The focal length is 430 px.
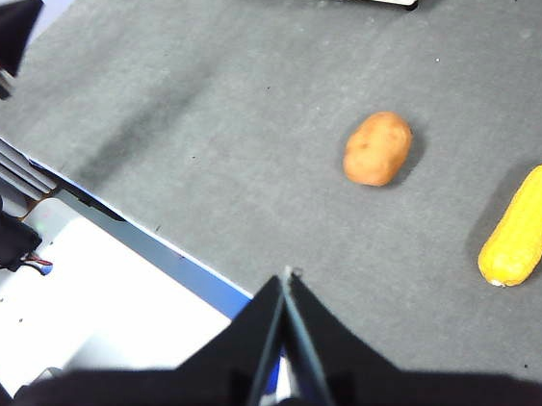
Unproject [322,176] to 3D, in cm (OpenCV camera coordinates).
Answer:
(6.0, -3.1, 51.0)

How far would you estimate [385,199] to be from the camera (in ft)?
1.54

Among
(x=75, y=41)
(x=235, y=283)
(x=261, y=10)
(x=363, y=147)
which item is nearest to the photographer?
(x=363, y=147)

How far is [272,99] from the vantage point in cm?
59.4

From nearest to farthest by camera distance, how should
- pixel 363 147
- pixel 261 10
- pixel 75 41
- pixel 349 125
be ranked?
pixel 363 147 → pixel 349 125 → pixel 261 10 → pixel 75 41

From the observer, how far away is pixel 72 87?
75.0 centimetres

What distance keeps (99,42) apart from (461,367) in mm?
761

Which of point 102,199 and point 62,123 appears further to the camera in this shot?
point 62,123

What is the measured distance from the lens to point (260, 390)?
0.285 ft

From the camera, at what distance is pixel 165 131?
629 millimetres

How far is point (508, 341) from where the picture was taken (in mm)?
369

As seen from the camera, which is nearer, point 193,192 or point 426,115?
point 426,115

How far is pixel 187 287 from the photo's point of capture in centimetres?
49.9

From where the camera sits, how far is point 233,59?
25.88 inches

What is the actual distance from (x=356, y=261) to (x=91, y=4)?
75.3cm

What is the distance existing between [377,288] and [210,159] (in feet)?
0.91

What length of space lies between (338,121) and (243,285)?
9.21 inches

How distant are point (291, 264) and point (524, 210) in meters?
0.23

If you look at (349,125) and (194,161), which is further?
(194,161)

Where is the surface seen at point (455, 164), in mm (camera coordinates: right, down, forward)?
(199, -42, 463)

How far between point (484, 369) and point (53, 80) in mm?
784

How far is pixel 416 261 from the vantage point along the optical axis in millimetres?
427

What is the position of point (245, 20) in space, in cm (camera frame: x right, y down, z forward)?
(-4.1, -29.0, 69.2)
